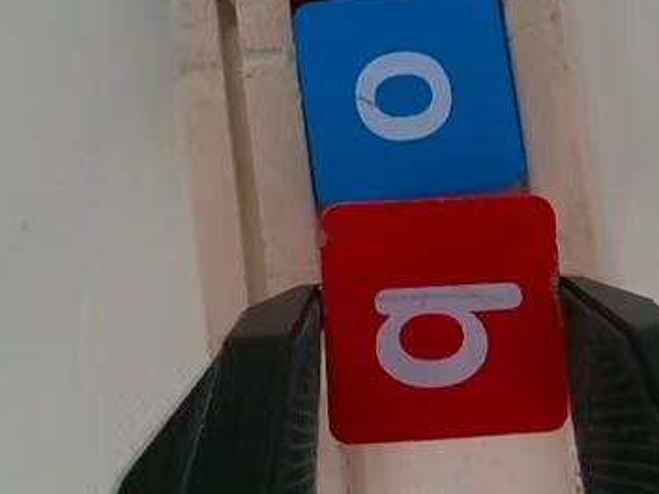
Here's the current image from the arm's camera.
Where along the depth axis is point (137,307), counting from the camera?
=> 12.7cm
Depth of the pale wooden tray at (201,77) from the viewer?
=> 11.7cm
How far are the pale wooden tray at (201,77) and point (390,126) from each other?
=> 3.3cm
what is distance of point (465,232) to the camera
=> 9.5cm
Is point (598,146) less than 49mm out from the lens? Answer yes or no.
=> no
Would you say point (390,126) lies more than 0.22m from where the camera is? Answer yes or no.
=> no
